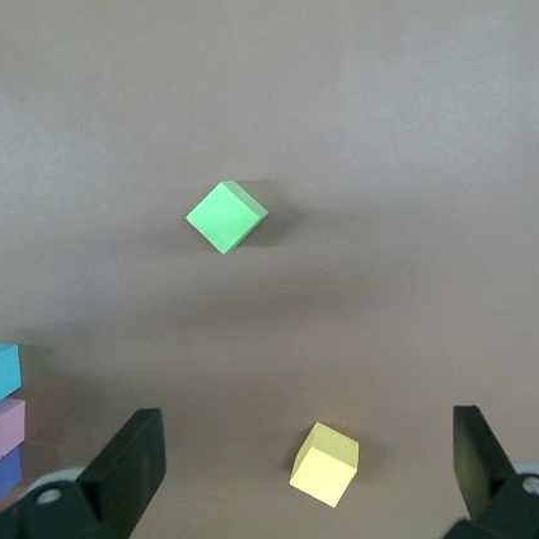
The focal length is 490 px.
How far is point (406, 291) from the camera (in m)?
0.613
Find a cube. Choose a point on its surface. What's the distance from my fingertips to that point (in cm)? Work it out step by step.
Where the fingertips would meet: at (310, 415), depth ≈ 16.4 cm
Cube: at (327, 463), depth ≈ 59.4 cm
Forward = object depth − fingertip depth = 59.4 − 16.4 = 43.0 cm
Right of the fingertips ≈ -0.8 cm
Down from the fingertips ≈ 21.6 cm
Straight-line distance = √(forward² + right² + down²) = √(43.0² + (-0.8)² + 21.6²) = 48.1 cm
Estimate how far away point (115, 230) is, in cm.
62.0
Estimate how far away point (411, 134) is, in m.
0.583
